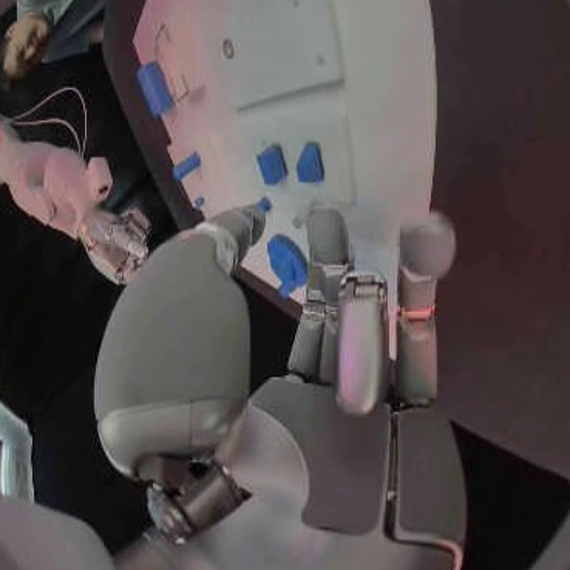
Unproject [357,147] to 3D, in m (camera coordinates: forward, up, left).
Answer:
(0.115, 0.068, -0.046)

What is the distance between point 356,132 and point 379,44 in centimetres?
4.5

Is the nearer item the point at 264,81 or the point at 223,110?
the point at 264,81

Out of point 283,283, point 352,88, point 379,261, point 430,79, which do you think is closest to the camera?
point 430,79

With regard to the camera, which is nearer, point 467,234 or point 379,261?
point 467,234

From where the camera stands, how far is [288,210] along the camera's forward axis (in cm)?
20.3

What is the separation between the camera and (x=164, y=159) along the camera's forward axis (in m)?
0.388

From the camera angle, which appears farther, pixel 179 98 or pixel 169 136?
pixel 169 136

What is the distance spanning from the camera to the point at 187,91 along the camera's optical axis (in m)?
0.158

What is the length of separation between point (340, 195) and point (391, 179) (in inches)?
1.49

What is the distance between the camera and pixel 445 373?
7.28 inches

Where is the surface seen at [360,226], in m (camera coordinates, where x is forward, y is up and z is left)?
(0.153, 0.035, -0.058)

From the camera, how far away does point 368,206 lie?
13.7 centimetres

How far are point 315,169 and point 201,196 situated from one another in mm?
242

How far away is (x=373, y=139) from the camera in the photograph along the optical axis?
0.105 m

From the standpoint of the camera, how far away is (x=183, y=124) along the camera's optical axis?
0.767 feet

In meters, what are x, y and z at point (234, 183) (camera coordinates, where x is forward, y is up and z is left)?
(0.233, 0.096, 0.061)

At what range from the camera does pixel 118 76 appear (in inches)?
12.06

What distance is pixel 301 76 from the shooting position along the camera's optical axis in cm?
10.0

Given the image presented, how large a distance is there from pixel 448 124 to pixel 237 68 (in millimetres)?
146

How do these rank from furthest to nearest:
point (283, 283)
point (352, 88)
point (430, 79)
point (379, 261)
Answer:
point (283, 283) → point (379, 261) → point (352, 88) → point (430, 79)

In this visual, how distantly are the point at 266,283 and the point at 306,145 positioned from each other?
0.272 meters

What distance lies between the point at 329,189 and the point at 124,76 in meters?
0.514
